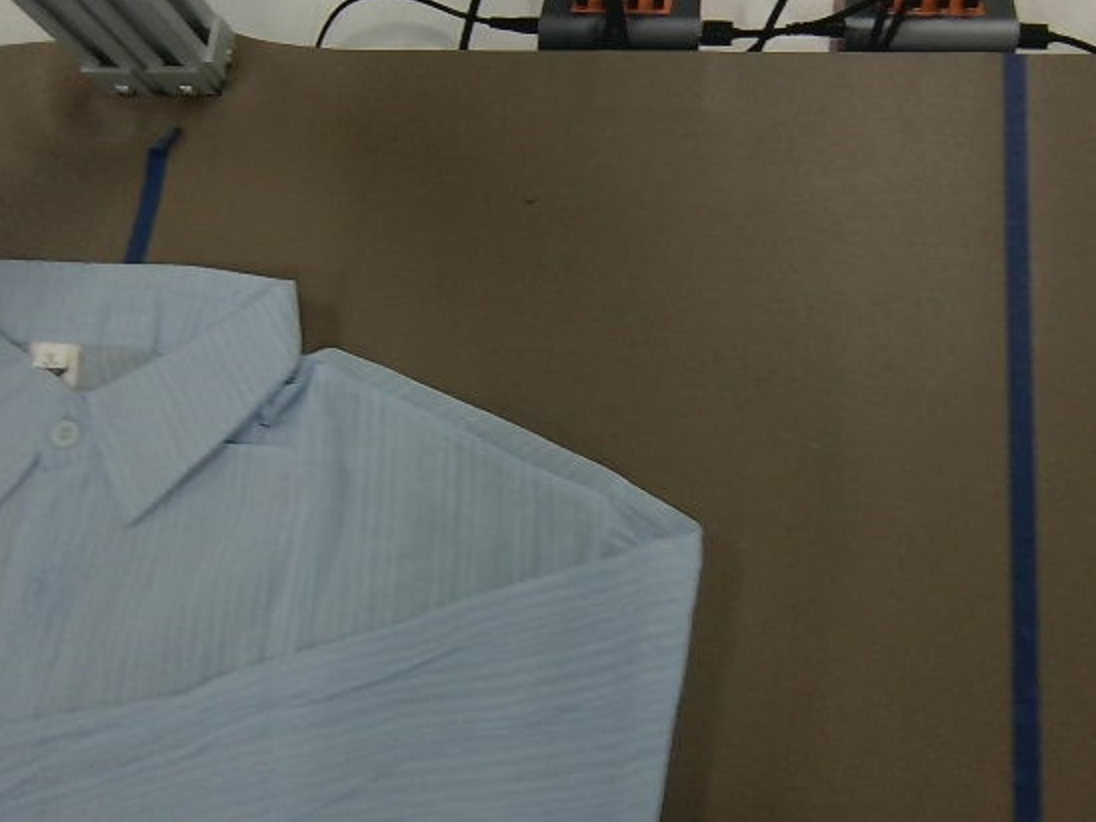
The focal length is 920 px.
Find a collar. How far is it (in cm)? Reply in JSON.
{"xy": [221, 331], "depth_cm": 42.1}
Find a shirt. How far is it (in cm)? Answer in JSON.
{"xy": [279, 583], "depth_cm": 38.6}
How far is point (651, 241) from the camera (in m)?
0.41
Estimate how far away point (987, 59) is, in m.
0.42
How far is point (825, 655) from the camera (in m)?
0.36
